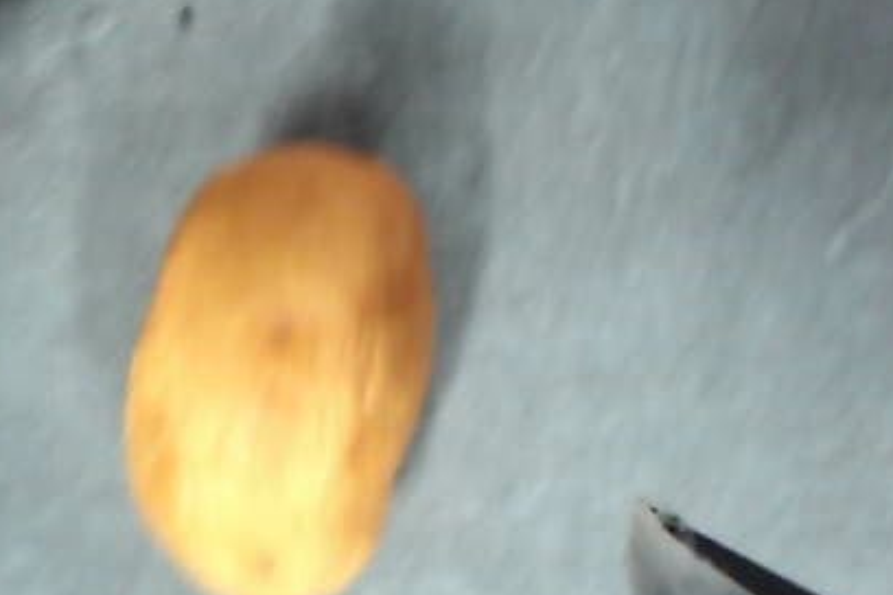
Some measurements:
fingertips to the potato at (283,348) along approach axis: 0.050 m
